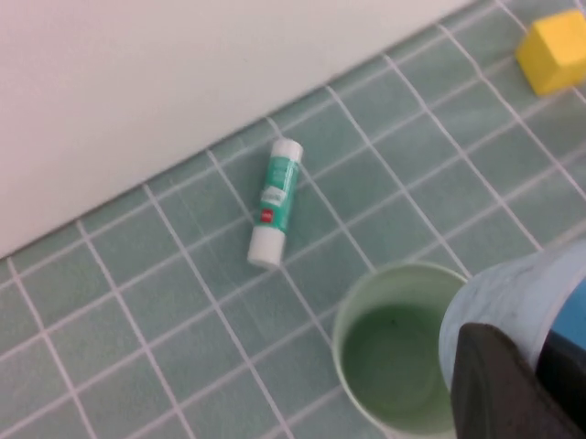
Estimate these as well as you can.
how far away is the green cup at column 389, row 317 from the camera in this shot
0.331 m
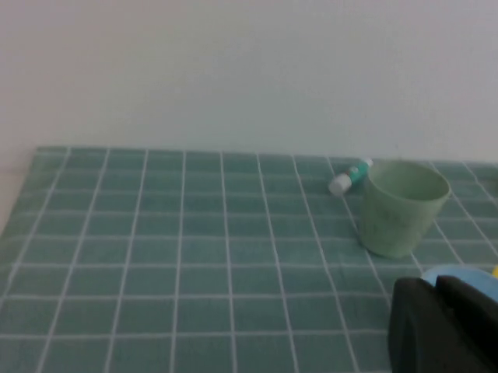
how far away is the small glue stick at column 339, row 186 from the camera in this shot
0.575 m
